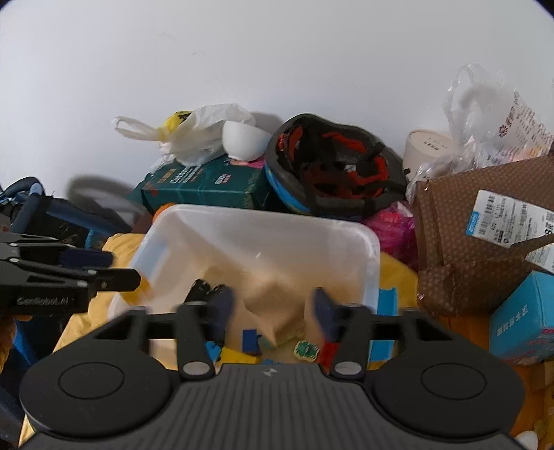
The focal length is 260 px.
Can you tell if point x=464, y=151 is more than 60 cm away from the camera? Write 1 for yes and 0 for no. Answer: 0
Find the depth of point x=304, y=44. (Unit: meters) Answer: 0.369
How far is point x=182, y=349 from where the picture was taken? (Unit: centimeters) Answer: 6.4
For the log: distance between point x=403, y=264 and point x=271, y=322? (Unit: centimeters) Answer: 20.0
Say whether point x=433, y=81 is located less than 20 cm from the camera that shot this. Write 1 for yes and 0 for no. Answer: 0
